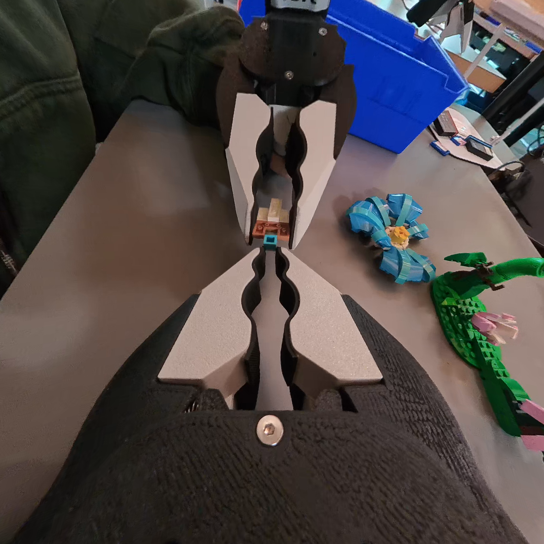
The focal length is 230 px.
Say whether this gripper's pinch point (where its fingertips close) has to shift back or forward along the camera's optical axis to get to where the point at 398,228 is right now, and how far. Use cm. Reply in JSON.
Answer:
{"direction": "forward", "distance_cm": 9.1}

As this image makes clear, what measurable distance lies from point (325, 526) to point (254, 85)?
0.213 meters

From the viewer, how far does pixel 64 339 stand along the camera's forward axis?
13.1 centimetres

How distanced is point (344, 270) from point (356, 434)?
180 mm

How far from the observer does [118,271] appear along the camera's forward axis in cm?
15.8

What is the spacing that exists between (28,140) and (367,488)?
25.8 centimetres

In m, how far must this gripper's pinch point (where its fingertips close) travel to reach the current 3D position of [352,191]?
0.185

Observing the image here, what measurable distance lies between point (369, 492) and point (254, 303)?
0.075m

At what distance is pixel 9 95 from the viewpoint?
139 millimetres

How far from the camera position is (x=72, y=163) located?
0.196m

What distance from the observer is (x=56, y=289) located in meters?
0.142

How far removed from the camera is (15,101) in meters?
0.142

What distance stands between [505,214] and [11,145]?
1.962 ft

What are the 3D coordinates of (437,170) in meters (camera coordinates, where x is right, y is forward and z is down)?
(0.275, 0.381, -0.169)

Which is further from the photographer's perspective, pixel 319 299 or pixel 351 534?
pixel 319 299

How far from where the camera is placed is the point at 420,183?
34.4 centimetres

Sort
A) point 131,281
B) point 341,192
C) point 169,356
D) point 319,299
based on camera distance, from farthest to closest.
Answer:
point 341,192, point 131,281, point 319,299, point 169,356

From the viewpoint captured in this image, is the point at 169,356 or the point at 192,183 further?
the point at 192,183

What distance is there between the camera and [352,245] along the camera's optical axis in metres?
0.238

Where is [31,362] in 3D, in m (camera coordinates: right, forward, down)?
(-0.129, 0.122, 0.049)

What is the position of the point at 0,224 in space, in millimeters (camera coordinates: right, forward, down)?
(-211, 178, -37)

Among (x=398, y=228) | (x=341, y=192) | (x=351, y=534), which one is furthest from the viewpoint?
(x=341, y=192)

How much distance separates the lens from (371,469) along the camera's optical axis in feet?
0.146

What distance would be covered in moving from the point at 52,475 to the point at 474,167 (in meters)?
0.658

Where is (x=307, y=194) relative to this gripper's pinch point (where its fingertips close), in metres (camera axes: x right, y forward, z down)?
(0.023, -0.009, -0.035)

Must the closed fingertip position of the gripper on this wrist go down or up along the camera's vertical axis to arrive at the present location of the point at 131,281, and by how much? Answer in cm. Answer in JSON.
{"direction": "down", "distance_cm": 2.0}

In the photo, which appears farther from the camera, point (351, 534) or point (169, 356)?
point (169, 356)
